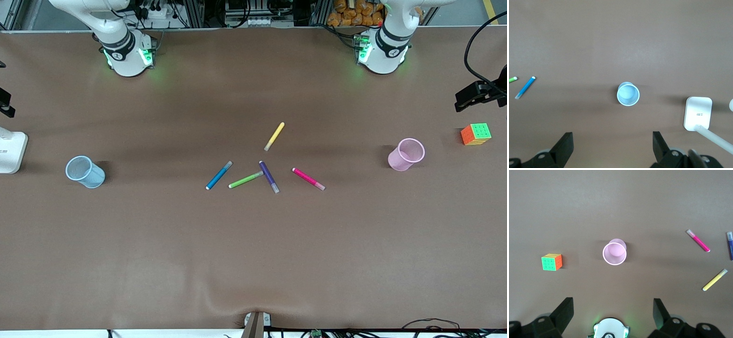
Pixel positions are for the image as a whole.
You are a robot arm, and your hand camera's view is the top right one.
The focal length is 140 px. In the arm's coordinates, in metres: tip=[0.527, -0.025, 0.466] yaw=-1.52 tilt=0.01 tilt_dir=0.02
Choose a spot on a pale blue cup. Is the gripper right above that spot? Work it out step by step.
Pale blue cup: at (618, 95)
Where the gripper would land: (618, 87)
Offset right in the image ≈ -0.001 m
Offset up in the image ≈ -0.023 m
Image right, in the arm's axes = (cos(yaw), sin(yaw)) = (cos(-1.52), sin(-1.52)) = (0.051, -0.999)
Image up, in the arm's axes = (-sin(yaw), cos(yaw)) = (0.999, 0.051)
Move = offset right · image right + offset up · image up = -0.001 · (0.051, -0.999) + (-0.023) · (0.999, 0.051) = (-0.023, 0.000) m
New position = tip + move = (0.527, -0.025) + (-0.023, 0.000) = (0.504, -0.025) m
Length of the move = √((-0.023)² + 0.000²) = 0.023 m
Lined up (within 0.02 m)? 0.023 ≥ 0.02, so no
